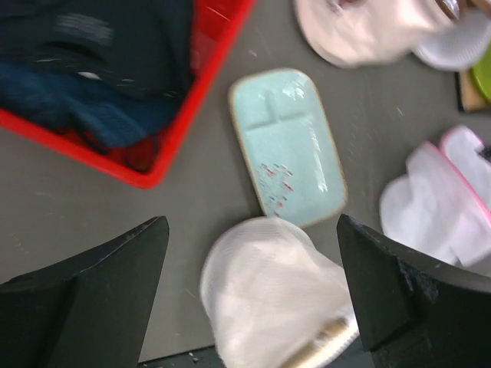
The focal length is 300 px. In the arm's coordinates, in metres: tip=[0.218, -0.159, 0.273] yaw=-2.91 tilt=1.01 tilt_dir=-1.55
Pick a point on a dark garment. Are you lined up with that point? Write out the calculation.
Dark garment: pixel (133, 42)
Going straight down, the gripper lands at: (191, 219)
Offset right in the picture ≈ -0.071 m
Offset up in the picture ≈ 0.171 m
Picture right, in the arm's axes = (cos(yaw), sin(yaw)) = (cos(-2.91), sin(-2.91)) = (-0.973, -0.230)
Picture up, in the arm's axes = (-sin(yaw), cos(yaw)) = (0.230, -0.973)
Move = offset right × picture right + offset up × picture up = -0.071 × (-0.973, -0.230) + 0.171 × (0.230, -0.973) = (0.108, -0.150) m
Target = tip + move = (0.218, -0.159) + (0.108, -0.150) = (0.326, -0.309) m
Distance to move = √(0.108² + (-0.150)²) = 0.185 m
Lined up (within 0.02 m)? 0.185 ≥ 0.02, so no
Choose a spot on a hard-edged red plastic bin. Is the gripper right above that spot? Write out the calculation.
Hard-edged red plastic bin: pixel (219, 18)
Going straight down, the gripper lands at: (191, 219)
Offset right in the picture ≈ 0.033 m
Offset up in the picture ≈ 0.283 m
Picture right, in the arm's axes = (cos(yaw), sin(yaw)) = (cos(-2.91), sin(-2.91)) = (-0.973, -0.230)
Picture up, in the arm's axes = (-sin(yaw), cos(yaw)) = (0.230, -0.973)
Move = offset right × picture right + offset up × picture up = 0.033 × (-0.973, -0.230) + 0.283 × (0.230, -0.973) = (0.033, -0.283) m
Target = tip + move = (0.218, -0.159) + (0.033, -0.283) = (0.251, -0.442) m
Distance to move = √(0.033² + (-0.283)²) = 0.285 m
Lined up (within 0.02 m)? 0.285 ≥ 0.02, so no
